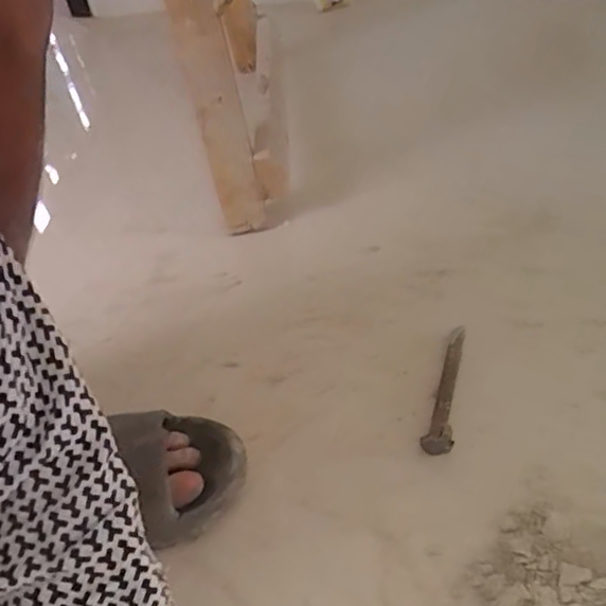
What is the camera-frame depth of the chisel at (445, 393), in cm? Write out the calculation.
Edge pixels: (464, 326), (429, 455)
Actual size across the view: about 13.3 cm
Apparent size = sqrt((464 - 429)^2 + (455 - 326)^2) = 134 px
Focal length: about 610 px
Distance = focal length * actual size / apparent size = 610 * 13.3 / 134 = 60.5 cm
